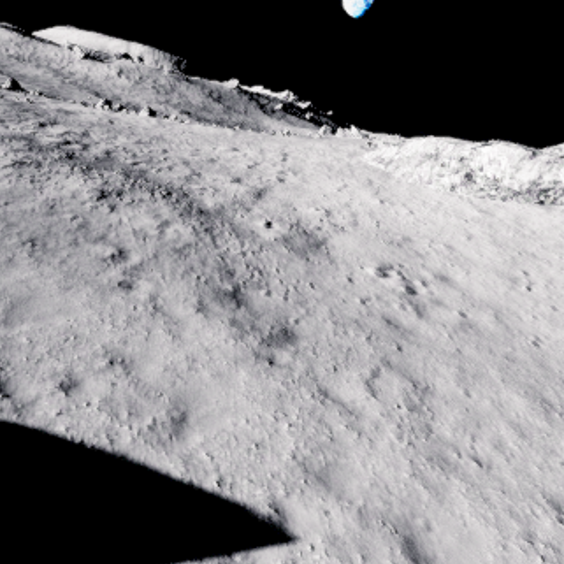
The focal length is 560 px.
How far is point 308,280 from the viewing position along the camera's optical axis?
1584cm

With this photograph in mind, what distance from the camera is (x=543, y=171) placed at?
84.8 ft

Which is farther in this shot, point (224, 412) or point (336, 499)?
point (224, 412)

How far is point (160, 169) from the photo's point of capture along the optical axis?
24462mm

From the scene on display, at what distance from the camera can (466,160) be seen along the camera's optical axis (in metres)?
27.2

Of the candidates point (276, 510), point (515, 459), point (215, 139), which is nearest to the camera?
point (276, 510)

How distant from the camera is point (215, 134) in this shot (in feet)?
135

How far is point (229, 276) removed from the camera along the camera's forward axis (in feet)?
48.7

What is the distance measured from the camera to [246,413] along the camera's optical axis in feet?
32.4

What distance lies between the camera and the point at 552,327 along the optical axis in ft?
51.3

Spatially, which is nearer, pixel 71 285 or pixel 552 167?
pixel 71 285

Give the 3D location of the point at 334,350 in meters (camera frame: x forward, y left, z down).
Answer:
(12.60, -1.11, 1.51)

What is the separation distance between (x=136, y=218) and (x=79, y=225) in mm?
2102

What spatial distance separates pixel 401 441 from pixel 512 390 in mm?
3674

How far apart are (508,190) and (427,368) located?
16307 millimetres

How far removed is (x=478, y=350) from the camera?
548 inches

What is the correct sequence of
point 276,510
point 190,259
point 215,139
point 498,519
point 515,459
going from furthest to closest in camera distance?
point 215,139 → point 190,259 → point 515,459 → point 498,519 → point 276,510

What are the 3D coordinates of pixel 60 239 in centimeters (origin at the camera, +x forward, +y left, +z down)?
(1421, 583, -111)

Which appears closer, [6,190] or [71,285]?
[71,285]

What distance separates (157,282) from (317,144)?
2863 centimetres

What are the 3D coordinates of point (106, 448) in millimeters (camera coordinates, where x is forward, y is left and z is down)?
(8233, 2661, 2508)

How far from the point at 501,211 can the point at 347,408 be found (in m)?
17.6

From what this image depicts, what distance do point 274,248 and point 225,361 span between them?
6967mm
